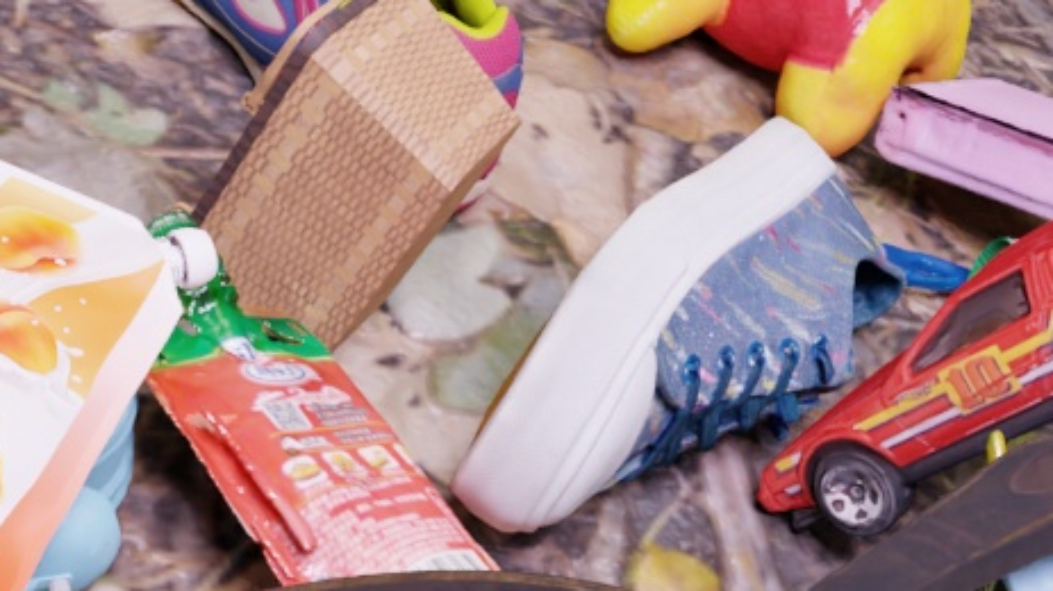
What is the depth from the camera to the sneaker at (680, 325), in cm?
65.1
